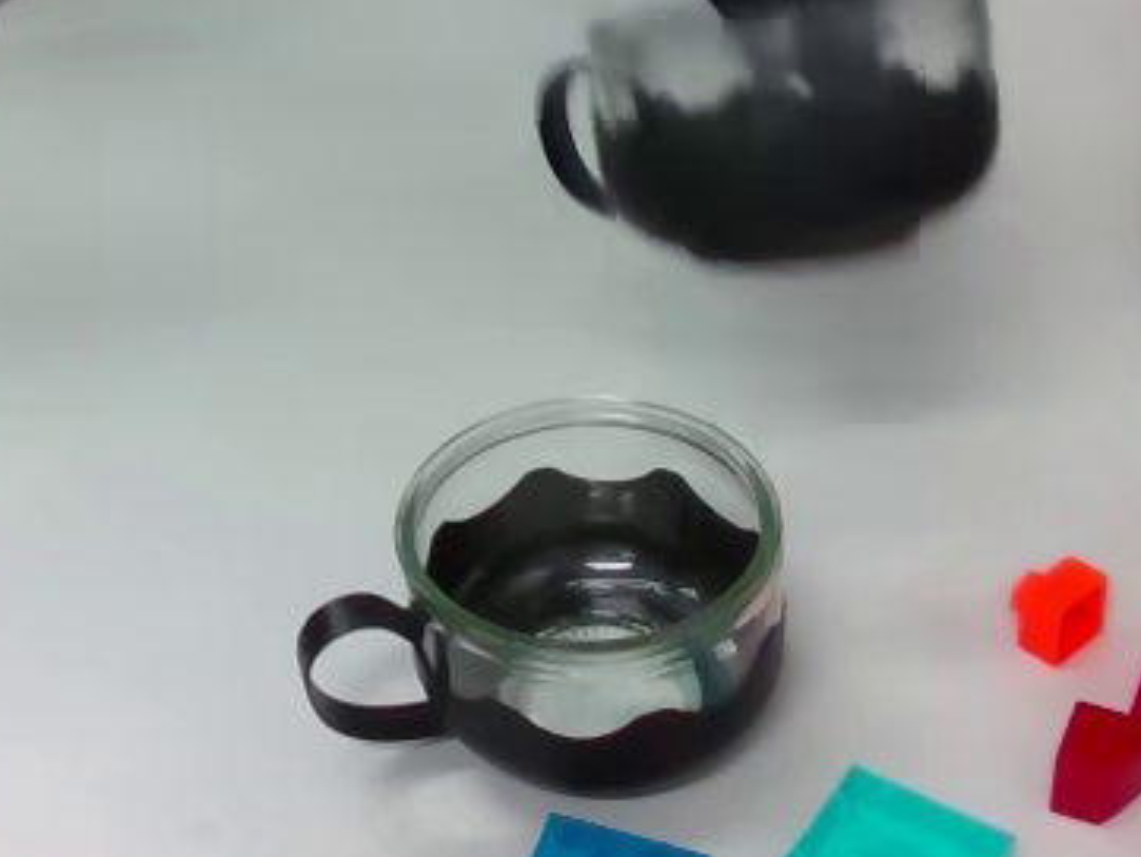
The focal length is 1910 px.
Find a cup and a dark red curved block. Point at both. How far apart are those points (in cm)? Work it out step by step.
Cup: pixel (589, 542), depth ≈ 41.2 cm
Dark red curved block: pixel (1117, 754), depth ≈ 35.4 cm
Gap across the image ≈ 9.4 cm
Depth gap = 41.2 - 35.4 = 5.8 cm
Distance = √(gap across the image² + depth gap²) = √(9.4² + 5.8²) = 11.0 cm
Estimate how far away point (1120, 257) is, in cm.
49.6
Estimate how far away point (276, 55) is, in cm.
66.0
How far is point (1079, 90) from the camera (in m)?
0.562
